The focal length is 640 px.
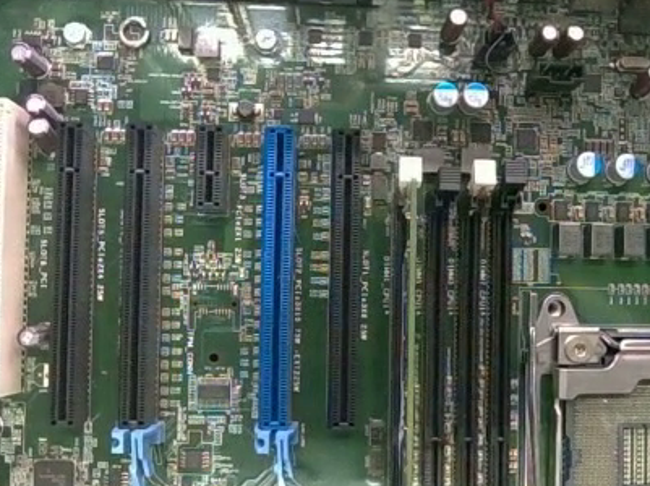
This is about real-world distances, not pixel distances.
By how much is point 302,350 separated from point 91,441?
0.228ft

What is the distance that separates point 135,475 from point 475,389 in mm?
103

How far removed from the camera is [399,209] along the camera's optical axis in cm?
19.8

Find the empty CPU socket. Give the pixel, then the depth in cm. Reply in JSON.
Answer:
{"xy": [645, 447], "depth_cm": 19.0}

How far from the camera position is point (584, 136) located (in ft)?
0.666

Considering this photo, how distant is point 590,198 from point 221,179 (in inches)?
4.62

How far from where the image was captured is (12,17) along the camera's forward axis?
209mm

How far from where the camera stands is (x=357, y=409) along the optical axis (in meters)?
0.195

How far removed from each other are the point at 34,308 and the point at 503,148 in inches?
6.03

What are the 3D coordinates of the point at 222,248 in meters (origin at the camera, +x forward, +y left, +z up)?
(0.201, 0.031, -0.002)

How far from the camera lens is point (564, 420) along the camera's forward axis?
190 mm

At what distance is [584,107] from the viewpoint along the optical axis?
20.4 centimetres

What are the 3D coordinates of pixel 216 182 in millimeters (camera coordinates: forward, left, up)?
(201, 33, 18)

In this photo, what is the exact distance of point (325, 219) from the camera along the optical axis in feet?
0.661

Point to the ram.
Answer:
[414, 360]

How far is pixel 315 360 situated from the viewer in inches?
7.76
